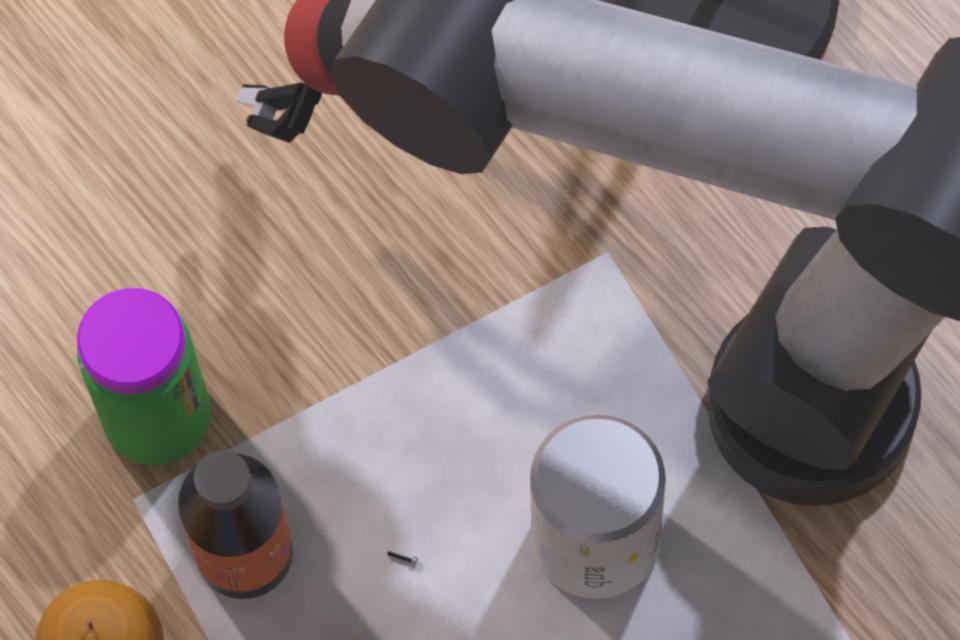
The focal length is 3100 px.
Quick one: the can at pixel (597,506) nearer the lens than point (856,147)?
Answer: Nope
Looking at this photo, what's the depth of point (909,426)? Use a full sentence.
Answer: The depth of point (909,426) is 177 cm.
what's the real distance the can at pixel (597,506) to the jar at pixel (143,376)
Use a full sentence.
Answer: The straight-line distance between the can at pixel (597,506) and the jar at pixel (143,376) is 26 cm.
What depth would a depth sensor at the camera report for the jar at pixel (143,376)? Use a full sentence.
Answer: From the look of it, the jar at pixel (143,376) is 170 cm from the camera.
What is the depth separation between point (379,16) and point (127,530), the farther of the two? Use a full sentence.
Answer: Point (127,530) is more remote from the camera than point (379,16) by 28 cm.
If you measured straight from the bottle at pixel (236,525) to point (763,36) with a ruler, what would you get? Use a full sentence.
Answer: Measured in 3D, the distance from the bottle at pixel (236,525) to point (763,36) is 46 cm.
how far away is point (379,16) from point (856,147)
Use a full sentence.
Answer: From point (856,147) to point (379,16) it is 25 cm.
